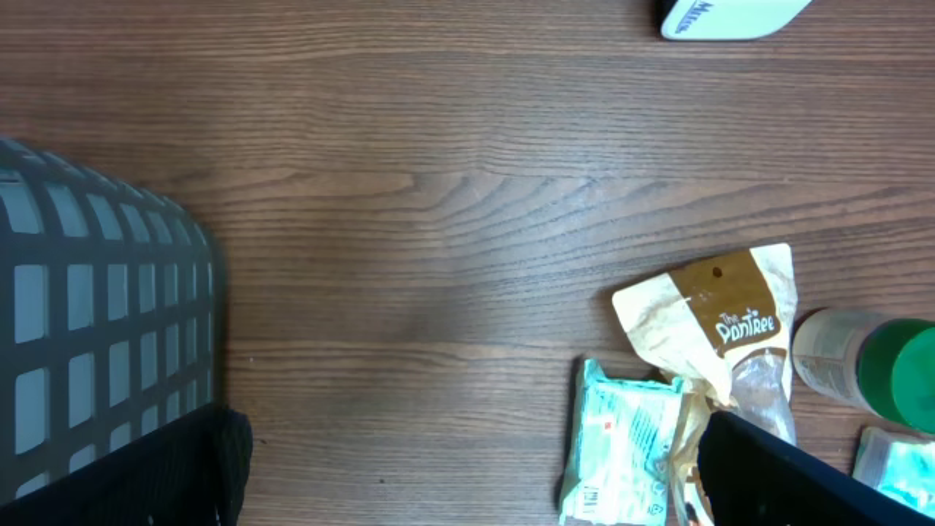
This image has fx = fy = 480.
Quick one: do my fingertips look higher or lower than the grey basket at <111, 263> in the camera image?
lower

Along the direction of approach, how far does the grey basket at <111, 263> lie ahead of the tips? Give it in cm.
10.6

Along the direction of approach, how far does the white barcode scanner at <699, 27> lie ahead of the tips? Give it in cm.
29.5

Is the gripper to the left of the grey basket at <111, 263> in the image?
no

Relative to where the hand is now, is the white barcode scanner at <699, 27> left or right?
right

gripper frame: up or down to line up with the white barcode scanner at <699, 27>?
up

